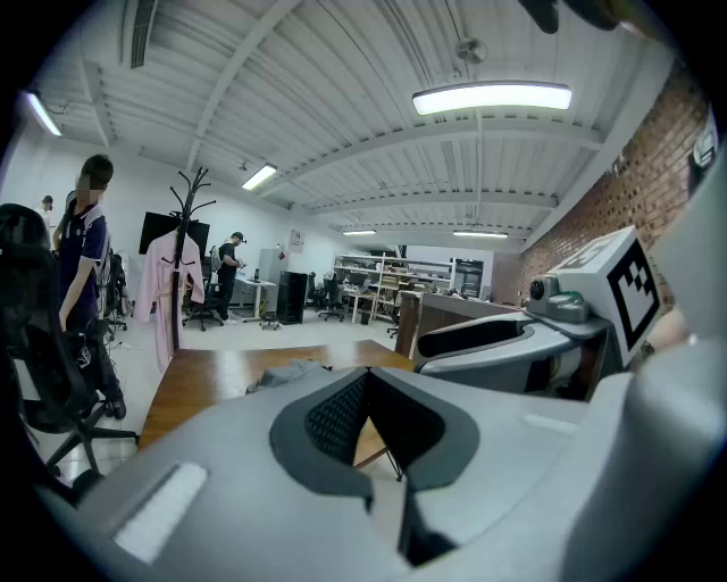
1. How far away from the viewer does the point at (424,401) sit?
0.062 m.
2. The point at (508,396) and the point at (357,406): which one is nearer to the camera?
The point at (508,396).
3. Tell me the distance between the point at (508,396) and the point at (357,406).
0.078 m.
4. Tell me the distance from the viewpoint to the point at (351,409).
0.082 m.
